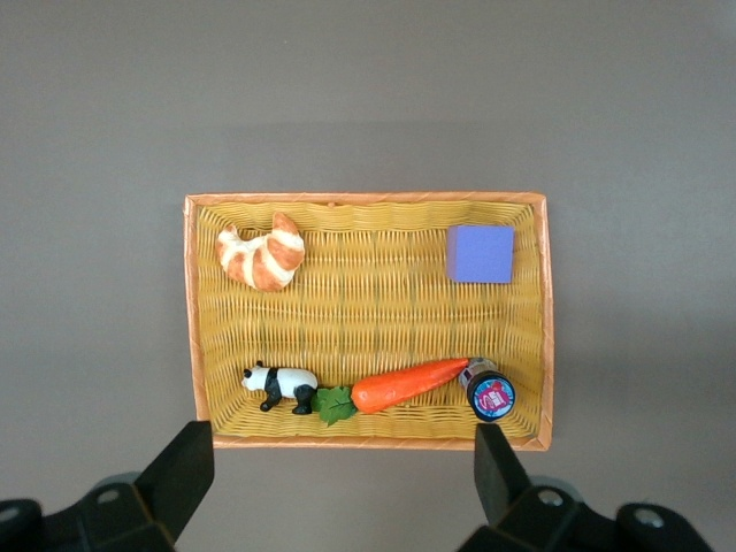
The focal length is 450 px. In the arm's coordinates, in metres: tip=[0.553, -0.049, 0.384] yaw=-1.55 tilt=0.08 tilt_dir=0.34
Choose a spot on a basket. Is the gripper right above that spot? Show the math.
Basket: at (372, 305)
Going straight down, the gripper lands at: (371, 327)
Offset right in the image ≈ 0.002 m
Offset up in the image ≈ 0.027 m
Image right, in the arm's axes = (cos(yaw), sin(yaw)) = (cos(-1.55), sin(-1.55)) = (0.021, -1.000)
Image up, in the arm's axes = (-sin(yaw), cos(yaw)) = (1.000, 0.021)
Move = offset right × image right + offset up × image up = 0.002 × (0.021, -1.000) + 0.027 × (1.000, 0.021) = (0.027, -0.001) m
Target = tip + move = (0.553, -0.049) + (0.027, -0.001) = (0.580, -0.050) m
Length of the move = √(0.027² + (-0.001)²) = 0.027 m
Lined up (within 0.02 m)? 0.027 ≥ 0.02, so no
